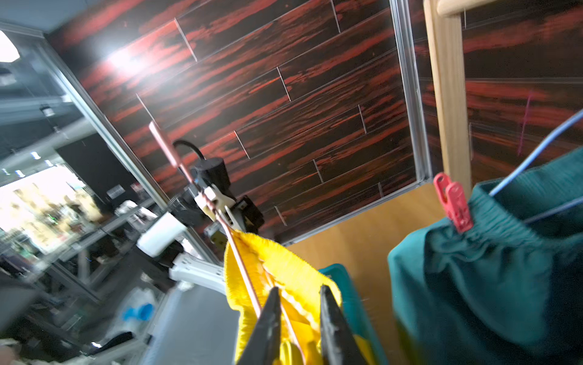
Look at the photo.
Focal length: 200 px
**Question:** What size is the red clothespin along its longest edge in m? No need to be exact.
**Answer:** 0.06

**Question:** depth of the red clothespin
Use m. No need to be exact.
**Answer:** 0.18

